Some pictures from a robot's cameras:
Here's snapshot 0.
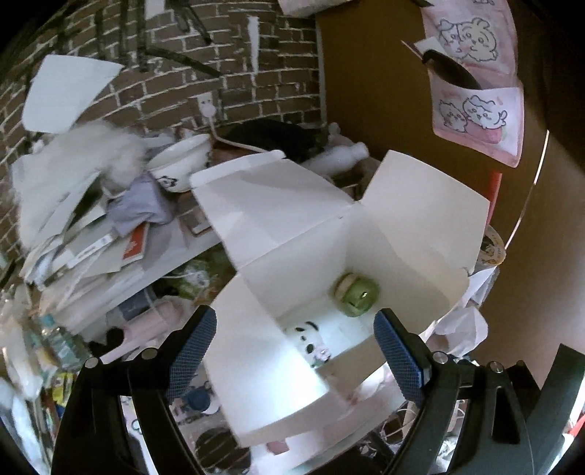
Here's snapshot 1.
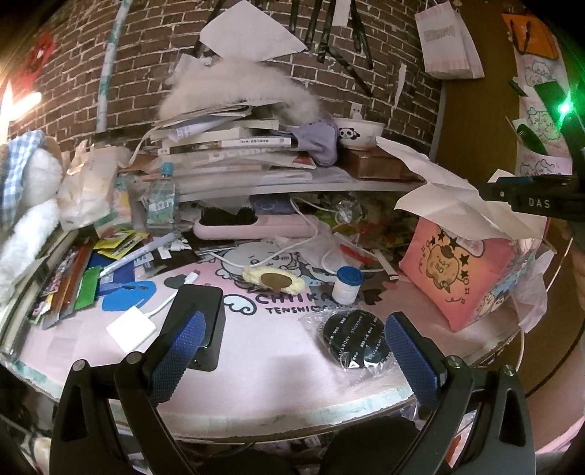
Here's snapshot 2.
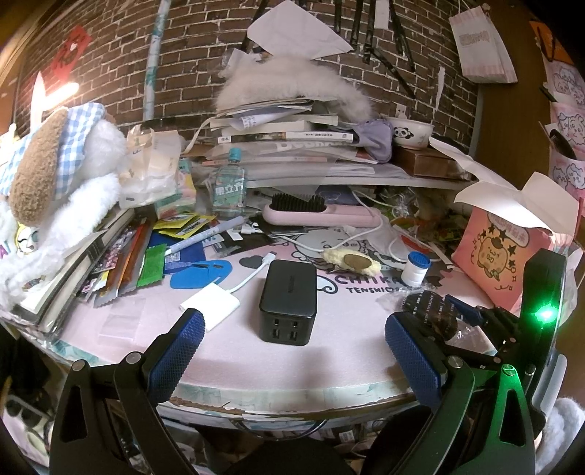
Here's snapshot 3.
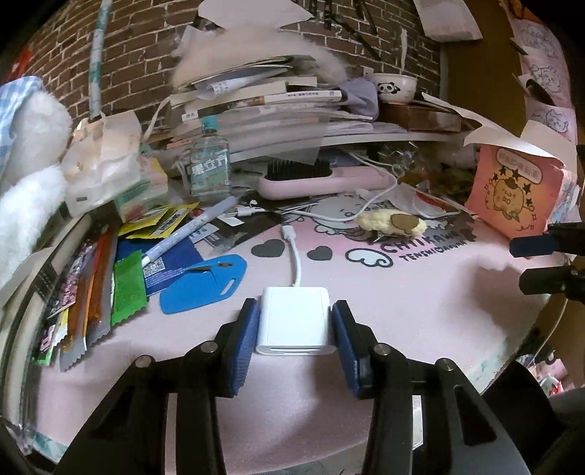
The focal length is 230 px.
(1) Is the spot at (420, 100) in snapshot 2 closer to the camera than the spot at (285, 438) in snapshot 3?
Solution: No.
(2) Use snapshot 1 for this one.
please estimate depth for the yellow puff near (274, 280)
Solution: About 9.1 inches.
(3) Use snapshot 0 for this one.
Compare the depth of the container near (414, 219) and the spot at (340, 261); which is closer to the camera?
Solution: The container near (414, 219).
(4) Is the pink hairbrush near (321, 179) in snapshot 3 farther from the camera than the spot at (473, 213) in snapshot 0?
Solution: Yes.
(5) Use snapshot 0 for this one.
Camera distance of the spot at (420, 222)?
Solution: About 7.4 inches.
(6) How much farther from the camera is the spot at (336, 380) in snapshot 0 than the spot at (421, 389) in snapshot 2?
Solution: 6.5 inches.
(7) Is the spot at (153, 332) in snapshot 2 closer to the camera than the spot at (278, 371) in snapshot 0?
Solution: No.
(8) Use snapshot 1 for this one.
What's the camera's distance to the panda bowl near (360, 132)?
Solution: About 14.6 inches.
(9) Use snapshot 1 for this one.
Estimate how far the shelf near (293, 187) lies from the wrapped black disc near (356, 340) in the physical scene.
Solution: About 10.1 inches.
